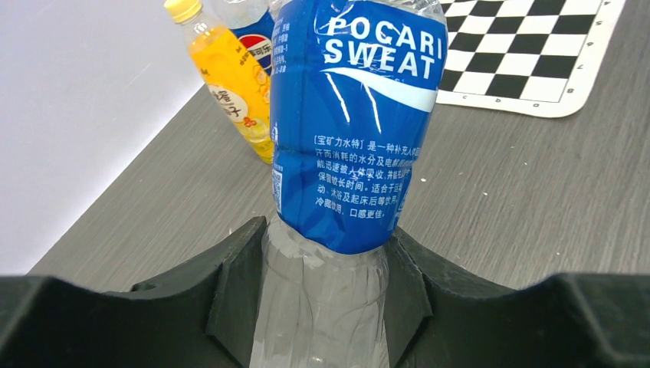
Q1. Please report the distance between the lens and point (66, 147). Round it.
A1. 55cm

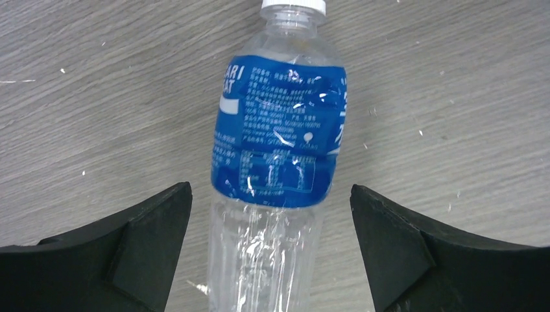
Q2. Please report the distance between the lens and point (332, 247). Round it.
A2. 20cm

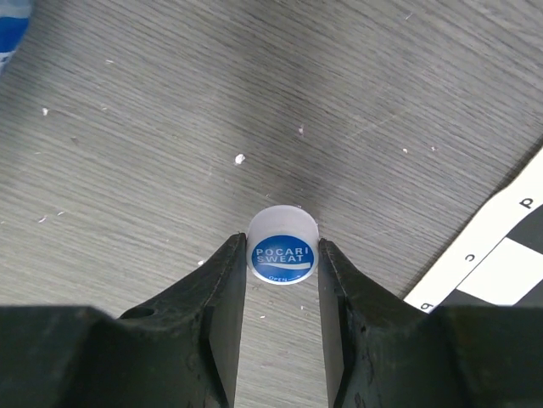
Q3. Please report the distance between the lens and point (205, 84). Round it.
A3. 14cm

